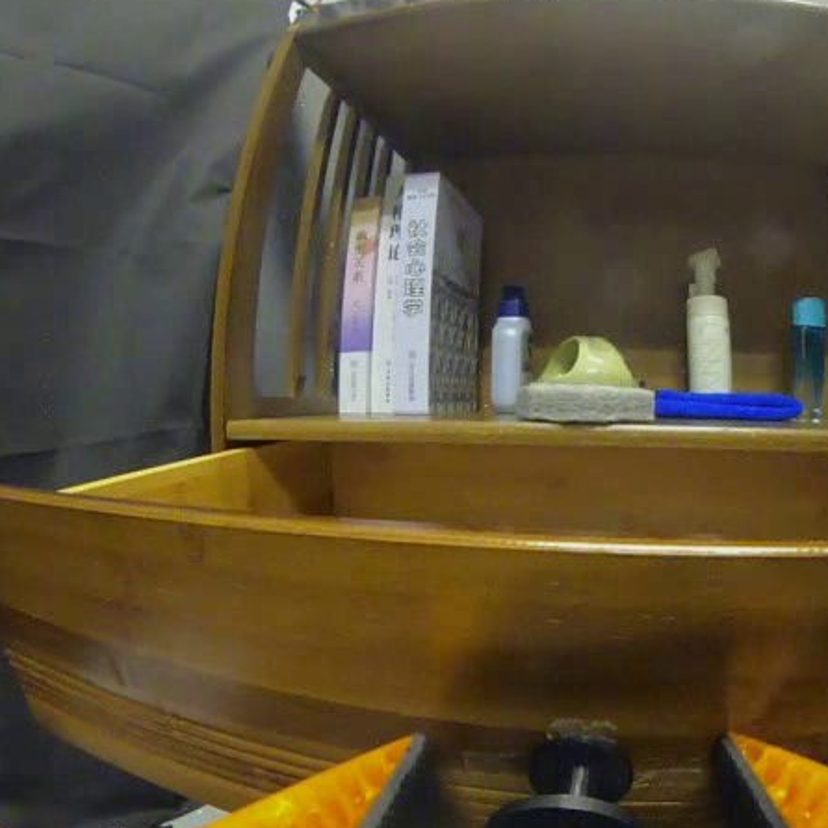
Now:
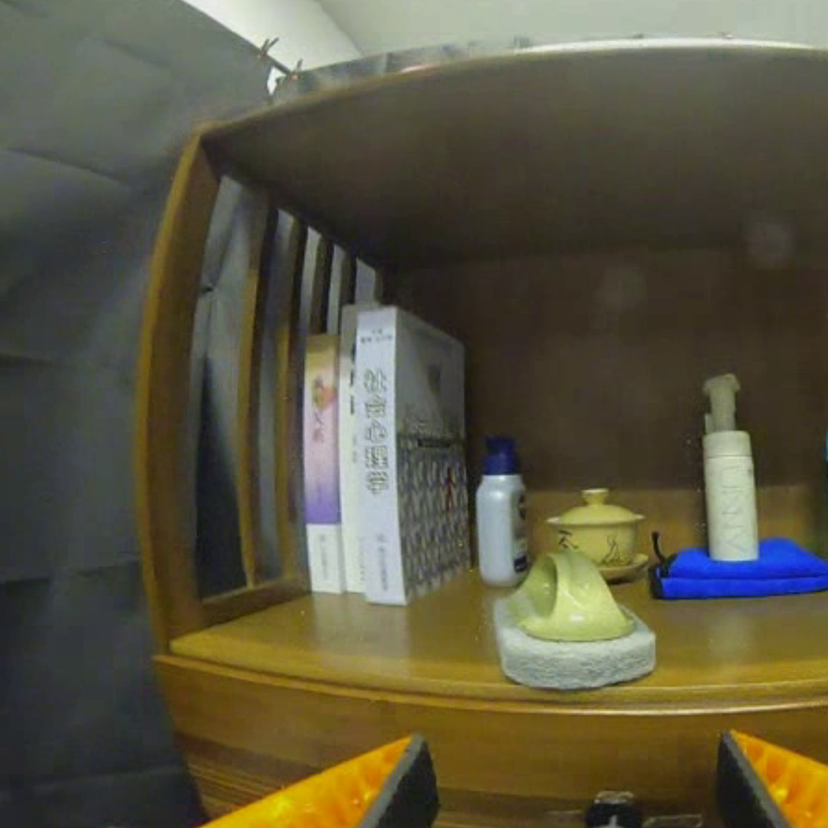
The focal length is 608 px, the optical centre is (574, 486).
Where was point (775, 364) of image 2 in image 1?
[750, 255]
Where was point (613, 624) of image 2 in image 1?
[623, 379]
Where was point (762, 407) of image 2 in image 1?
[737, 288]
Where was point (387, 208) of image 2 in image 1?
[428, 105]
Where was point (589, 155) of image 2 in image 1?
[607, 68]
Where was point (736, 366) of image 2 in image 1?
[717, 248]
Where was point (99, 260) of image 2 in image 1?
[129, 160]
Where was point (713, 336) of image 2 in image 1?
[698, 228]
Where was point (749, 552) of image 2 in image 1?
[724, 390]
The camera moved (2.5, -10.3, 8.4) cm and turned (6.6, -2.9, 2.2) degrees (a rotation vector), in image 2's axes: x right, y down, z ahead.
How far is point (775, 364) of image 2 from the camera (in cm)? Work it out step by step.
Match in image 1: (750, 255)
Lens distortion: too large to triangulate
Estimated depth ~ 57.5 cm
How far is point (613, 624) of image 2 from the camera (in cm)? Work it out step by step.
Match in image 1: (623, 379)
Lens distortion: too large to triangulate
Estimated depth ~ 27.0 cm
